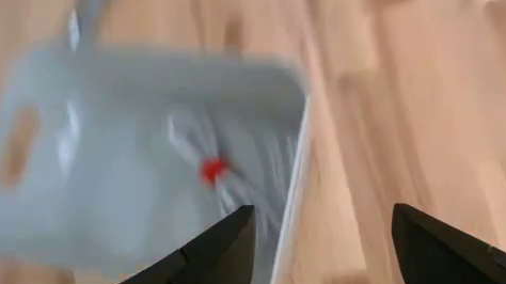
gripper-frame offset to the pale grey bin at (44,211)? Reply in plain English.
Measured from the fingertips in the end effector's frame, the pale grey bin at (44,211) lies 22.4cm to the left, 8.7cm down and 15.8cm forward.

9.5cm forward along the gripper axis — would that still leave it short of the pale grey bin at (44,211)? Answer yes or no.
Yes

